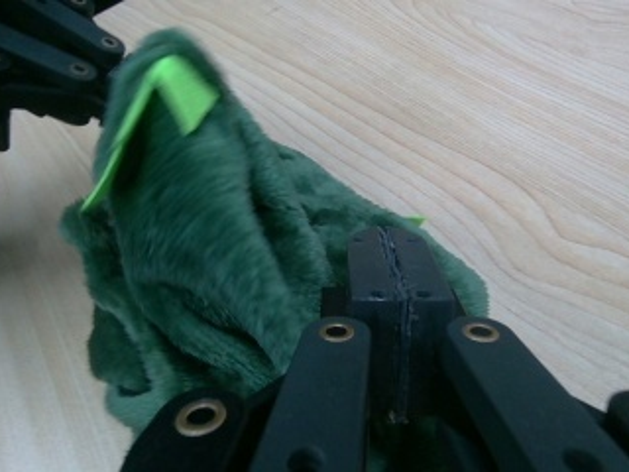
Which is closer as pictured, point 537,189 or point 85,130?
point 537,189

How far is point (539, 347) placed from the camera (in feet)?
0.48

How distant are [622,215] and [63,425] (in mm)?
244

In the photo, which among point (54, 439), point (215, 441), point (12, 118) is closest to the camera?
point (215, 441)

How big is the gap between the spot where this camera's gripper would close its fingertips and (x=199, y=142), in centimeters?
6.8

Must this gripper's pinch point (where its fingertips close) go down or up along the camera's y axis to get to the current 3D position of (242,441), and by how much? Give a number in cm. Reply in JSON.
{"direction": "down", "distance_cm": 1.9}

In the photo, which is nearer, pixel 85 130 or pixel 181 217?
pixel 181 217

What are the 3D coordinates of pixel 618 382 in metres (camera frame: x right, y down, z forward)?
(0.101, 0.049, 0.133)

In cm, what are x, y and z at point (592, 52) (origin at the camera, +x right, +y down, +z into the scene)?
(15.7, -10.4, 22.7)

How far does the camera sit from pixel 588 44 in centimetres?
23.2

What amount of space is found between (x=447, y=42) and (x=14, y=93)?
0.23m

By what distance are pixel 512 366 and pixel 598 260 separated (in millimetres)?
130

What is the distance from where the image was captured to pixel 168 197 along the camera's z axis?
5.27 inches

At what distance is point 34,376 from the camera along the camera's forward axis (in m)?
0.20

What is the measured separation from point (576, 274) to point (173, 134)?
0.15 m

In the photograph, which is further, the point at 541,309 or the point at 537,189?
the point at 537,189

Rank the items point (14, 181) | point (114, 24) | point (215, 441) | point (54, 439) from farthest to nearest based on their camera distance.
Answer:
1. point (114, 24)
2. point (14, 181)
3. point (54, 439)
4. point (215, 441)

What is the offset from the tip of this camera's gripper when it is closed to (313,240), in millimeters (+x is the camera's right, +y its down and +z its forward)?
(-18, -5, 3)

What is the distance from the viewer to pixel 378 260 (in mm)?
91

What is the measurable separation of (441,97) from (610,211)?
0.11 m

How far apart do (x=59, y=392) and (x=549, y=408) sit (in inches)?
7.87

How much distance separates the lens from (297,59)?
29.5 cm

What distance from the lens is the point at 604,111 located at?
20.1 centimetres

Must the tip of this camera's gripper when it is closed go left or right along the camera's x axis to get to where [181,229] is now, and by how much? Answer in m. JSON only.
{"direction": "left", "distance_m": 0.057}

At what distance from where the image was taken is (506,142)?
0.21 m

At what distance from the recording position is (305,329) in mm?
71

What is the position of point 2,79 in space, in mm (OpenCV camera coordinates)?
(-93, -47, 135)
